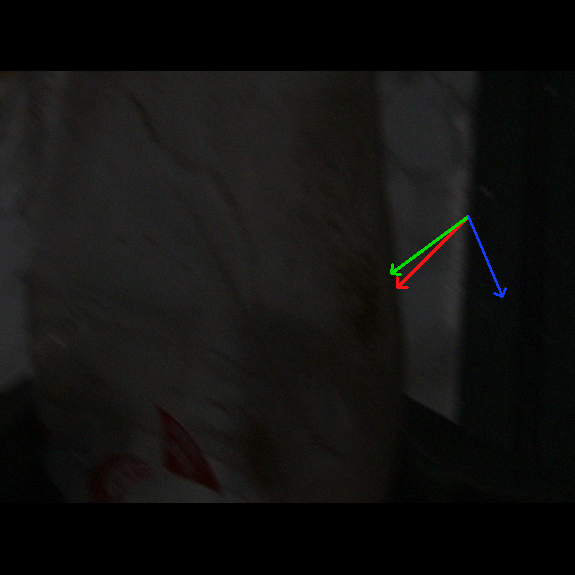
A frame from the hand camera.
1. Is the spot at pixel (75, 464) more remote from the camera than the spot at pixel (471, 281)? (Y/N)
N
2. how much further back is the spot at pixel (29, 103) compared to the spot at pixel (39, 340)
259mm
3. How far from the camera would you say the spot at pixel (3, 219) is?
330mm
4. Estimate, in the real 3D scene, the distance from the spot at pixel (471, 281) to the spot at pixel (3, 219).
265mm
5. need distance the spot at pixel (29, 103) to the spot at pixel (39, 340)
311mm
